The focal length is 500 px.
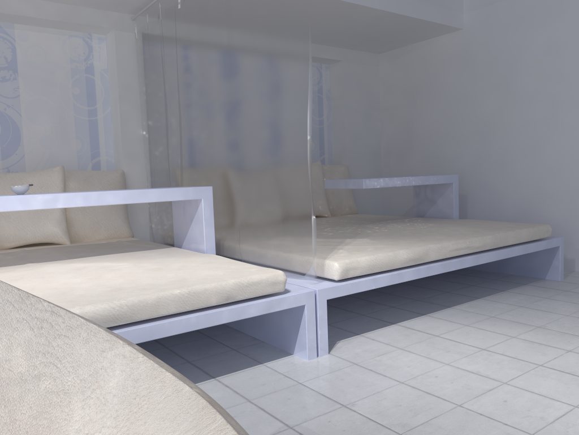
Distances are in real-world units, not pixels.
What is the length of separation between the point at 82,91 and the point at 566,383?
347cm

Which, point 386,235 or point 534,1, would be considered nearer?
point 386,235

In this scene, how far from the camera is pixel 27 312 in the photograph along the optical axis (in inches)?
33.1

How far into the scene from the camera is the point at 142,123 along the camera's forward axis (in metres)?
3.66

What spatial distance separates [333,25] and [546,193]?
2153mm

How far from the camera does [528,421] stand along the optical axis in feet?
5.15

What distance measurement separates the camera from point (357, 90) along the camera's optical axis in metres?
5.00

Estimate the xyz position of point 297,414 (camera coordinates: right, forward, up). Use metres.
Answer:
(0.03, 1.67, -0.65)

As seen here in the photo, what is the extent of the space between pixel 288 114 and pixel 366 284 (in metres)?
0.85

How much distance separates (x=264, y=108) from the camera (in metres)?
2.37

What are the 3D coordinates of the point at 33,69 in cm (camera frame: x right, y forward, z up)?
(-177, 346, 102)

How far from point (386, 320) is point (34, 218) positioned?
7.36ft

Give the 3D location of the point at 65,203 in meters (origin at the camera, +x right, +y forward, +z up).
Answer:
(-1.03, 2.30, 0.07)

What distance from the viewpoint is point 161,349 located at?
2368 millimetres

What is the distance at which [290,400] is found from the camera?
1779 mm

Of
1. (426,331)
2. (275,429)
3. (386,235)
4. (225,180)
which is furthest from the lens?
(386,235)

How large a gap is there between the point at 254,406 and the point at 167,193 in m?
1.26

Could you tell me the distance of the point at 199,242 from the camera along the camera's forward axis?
277 cm

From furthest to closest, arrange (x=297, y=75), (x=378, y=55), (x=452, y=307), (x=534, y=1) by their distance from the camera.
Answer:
1. (x=378, y=55)
2. (x=534, y=1)
3. (x=452, y=307)
4. (x=297, y=75)

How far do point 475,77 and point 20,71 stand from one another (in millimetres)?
3545

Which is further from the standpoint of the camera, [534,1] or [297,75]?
[534,1]

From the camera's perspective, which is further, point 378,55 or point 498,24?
point 378,55

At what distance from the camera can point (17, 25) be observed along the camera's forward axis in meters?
3.40
